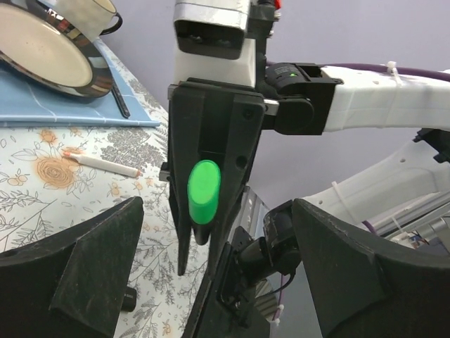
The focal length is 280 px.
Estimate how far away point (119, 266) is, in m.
0.117
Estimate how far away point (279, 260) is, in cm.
41.2
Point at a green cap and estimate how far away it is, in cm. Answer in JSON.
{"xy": [204, 183], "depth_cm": 13.9}
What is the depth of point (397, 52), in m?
0.547
